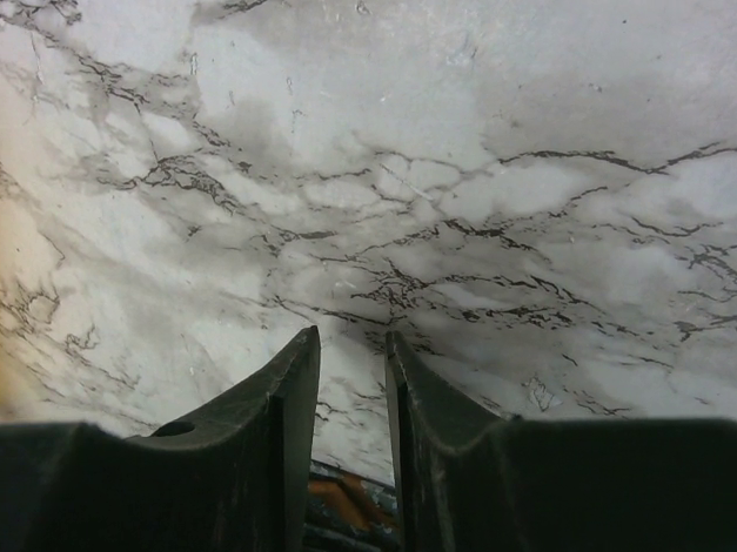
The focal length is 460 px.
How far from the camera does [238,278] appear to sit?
0.555ft

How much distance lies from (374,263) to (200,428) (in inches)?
3.23

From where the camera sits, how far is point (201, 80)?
14.5 centimetres

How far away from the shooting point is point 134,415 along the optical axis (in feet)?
0.764

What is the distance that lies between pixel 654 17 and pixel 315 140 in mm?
87

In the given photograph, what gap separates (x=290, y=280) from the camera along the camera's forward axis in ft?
0.523

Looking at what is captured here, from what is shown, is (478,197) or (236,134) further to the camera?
(236,134)

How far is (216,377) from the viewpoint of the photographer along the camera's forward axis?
0.640ft

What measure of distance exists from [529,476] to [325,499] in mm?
175

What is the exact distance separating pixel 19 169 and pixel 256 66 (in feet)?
0.442

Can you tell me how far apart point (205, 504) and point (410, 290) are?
9.7 cm

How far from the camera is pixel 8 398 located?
28.5 centimetres

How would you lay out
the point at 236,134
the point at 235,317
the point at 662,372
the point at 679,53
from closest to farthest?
the point at 679,53 → the point at 662,372 → the point at 236,134 → the point at 235,317

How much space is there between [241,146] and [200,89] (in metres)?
0.022

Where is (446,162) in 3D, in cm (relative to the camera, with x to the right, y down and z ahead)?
(2.1, -3.0, 12.4)

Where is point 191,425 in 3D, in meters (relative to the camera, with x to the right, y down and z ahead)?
(-0.029, 0.024, 0.074)

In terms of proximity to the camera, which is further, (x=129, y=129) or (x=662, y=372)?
(x=129, y=129)

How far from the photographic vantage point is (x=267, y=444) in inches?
3.00

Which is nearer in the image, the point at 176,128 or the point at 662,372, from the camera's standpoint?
the point at 662,372

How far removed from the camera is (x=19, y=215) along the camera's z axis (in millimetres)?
210

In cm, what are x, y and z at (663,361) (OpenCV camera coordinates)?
(7.8, 2.2, 12.0)

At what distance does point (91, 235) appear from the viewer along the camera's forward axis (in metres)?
0.194

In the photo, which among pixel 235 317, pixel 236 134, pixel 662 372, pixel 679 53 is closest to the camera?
pixel 679 53
